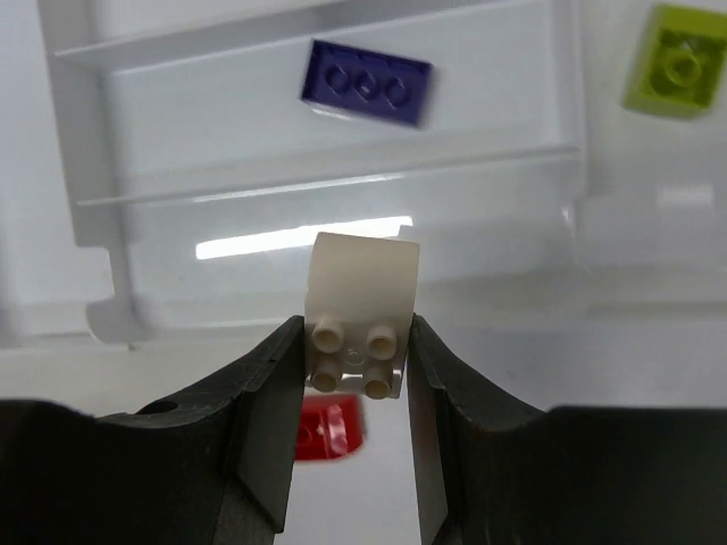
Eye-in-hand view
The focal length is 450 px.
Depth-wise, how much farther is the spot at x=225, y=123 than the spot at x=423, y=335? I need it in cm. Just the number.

13

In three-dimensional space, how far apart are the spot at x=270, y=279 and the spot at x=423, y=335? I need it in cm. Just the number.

16

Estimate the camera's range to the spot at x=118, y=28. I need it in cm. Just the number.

26

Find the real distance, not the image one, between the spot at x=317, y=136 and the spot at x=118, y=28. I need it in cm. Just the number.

14

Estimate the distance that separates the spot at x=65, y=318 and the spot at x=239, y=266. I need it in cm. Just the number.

13

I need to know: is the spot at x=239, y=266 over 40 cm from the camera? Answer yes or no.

no

